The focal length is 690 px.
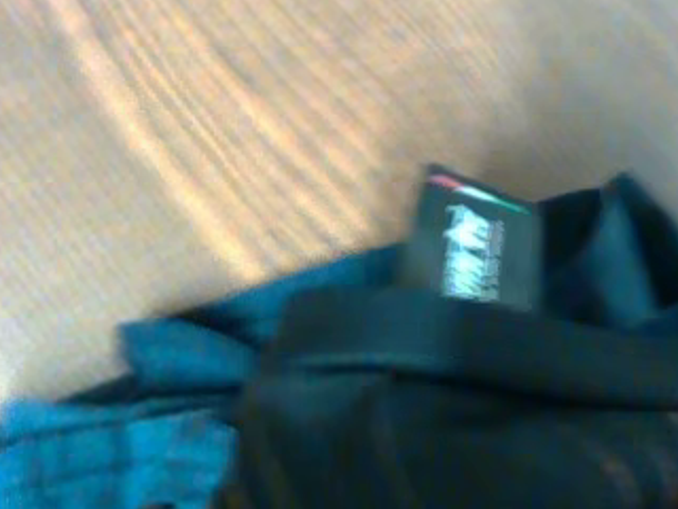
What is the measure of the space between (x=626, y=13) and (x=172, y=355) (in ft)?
0.755

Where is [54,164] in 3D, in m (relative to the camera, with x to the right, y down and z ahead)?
(-0.092, -0.029, 0.251)

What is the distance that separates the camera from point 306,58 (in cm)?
26.9

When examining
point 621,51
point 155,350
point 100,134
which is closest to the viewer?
point 155,350

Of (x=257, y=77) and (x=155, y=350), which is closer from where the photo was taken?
(x=155, y=350)

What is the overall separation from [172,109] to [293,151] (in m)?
0.044

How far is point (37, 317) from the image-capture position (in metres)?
0.237

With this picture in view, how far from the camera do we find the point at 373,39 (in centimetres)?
27.3

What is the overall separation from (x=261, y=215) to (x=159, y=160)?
0.039m

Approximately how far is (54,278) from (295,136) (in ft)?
0.303

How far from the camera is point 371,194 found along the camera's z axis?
0.255 meters

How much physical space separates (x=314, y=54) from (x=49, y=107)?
0.092 meters

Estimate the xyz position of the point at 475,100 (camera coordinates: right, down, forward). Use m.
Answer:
(0.054, -0.060, 0.269)

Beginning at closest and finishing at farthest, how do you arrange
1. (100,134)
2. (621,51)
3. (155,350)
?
(155,350) < (100,134) < (621,51)

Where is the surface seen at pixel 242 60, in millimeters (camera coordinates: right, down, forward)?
(-33, -71, 267)

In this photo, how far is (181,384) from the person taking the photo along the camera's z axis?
22.1 centimetres

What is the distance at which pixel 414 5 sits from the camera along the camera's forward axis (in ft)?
0.915

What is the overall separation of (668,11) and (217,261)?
0.725ft

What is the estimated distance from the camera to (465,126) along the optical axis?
0.869 feet

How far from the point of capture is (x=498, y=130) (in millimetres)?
265

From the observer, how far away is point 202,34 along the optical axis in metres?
0.268

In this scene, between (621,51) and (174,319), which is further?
(621,51)

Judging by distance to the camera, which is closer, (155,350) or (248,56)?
(155,350)
